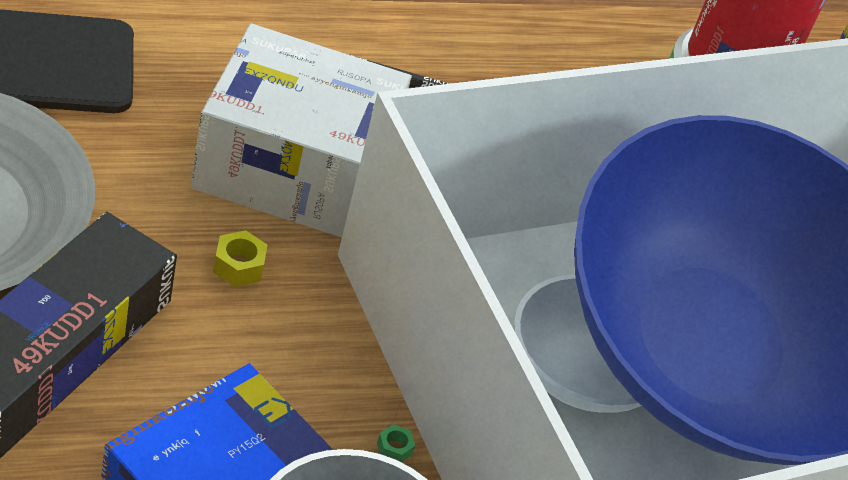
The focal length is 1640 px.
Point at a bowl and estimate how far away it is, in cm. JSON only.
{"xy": [723, 284], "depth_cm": 88.1}
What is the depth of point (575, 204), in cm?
93.8
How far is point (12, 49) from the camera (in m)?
0.94
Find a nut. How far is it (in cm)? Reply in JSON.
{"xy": [399, 437], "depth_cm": 81.6}
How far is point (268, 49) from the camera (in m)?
0.91
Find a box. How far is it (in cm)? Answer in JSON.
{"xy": [289, 128], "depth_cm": 87.3}
